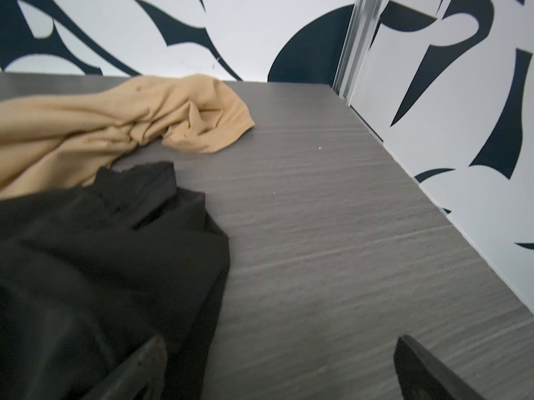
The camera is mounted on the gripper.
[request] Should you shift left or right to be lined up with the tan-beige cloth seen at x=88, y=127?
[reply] left
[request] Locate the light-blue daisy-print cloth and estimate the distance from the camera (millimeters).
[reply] Not in the image.
